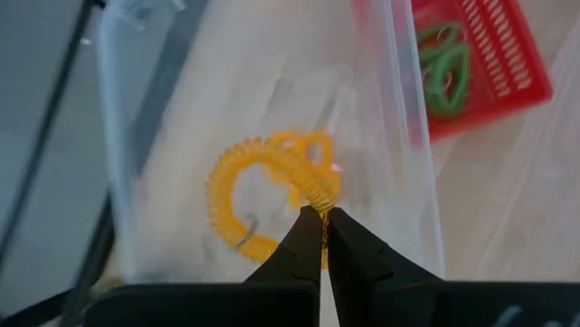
<question>Say the depth of point (395, 25).
Options: 1106 mm | 564 mm | 288 mm</question>
<answer>288 mm</answer>
<question>From where the camera stands, is point (156, 66) or point (540, 160) closer?
Options: point (540, 160) | point (156, 66)</question>
<answer>point (540, 160)</answer>
<question>How far does point (364, 170) lie from the point of view of this shot?
Options: 298 mm | 512 mm | 881 mm</question>
<answer>298 mm</answer>
<question>I want the depth gap: how far behind point (478, 139) is point (239, 45)?
Options: 50 mm | 92 mm | 27 mm</question>
<answer>50 mm</answer>
<question>If you stretched a string from point (458, 193) straight to point (364, 170), how long would it be?
Options: 89 mm | 132 mm</question>
<answer>89 mm</answer>
<question>What's the distance from my viewpoint to point (458, 193)?
Options: 76 mm | 40 mm | 146 mm | 278 mm</question>
<answer>278 mm</answer>
<question>I'm wondering how far point (156, 66) is from point (239, 45).
Options: 160 mm | 67 mm | 43 mm | 103 mm</question>
<answer>103 mm</answer>
